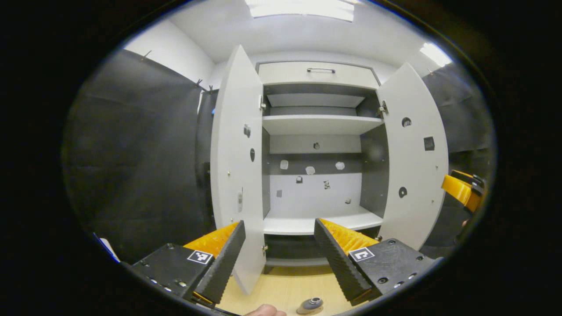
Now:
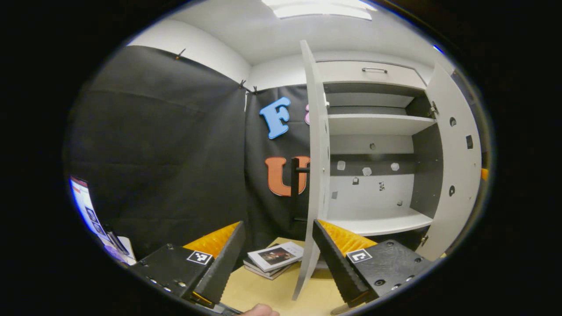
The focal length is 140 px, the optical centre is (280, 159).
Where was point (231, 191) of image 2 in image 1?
[183, 191]
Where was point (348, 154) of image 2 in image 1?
[291, 154]
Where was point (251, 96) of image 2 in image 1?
[206, 96]
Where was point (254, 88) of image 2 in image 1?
[210, 88]
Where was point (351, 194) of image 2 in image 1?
[295, 193]
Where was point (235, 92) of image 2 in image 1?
[190, 92]
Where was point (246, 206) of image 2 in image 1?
[200, 205]
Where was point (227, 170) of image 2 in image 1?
[179, 170]
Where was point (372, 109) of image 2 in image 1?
[318, 109]
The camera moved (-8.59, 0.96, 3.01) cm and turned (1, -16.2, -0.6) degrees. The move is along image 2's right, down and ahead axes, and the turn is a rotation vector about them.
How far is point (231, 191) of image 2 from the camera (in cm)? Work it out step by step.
Match in image 1: (183, 191)
Lens distortion: too large to triangulate
Depth ≈ 86.8 cm
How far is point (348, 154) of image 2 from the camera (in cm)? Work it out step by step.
Match in image 1: (291, 154)
Lens distortion: too large to triangulate
Depth ≈ 60.2 cm
